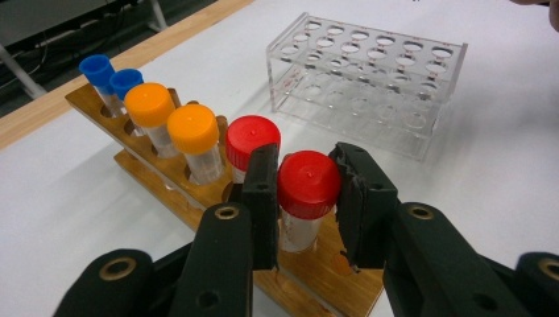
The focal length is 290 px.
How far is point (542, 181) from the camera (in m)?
0.233
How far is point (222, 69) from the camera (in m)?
0.366
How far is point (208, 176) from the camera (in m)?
0.145
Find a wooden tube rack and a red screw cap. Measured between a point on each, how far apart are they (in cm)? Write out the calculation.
Wooden tube rack: at (315, 287), depth ≈ 11.4 cm
Red screw cap: at (309, 181), depth ≈ 8.3 cm
Difference across the image ≈ 4.5 cm
Depth difference = 11.4 − 8.3 = 3.1 cm
Total distance = √(difference across the image² + depth difference²) = √(4.5² + 3.1²) = 5.5 cm
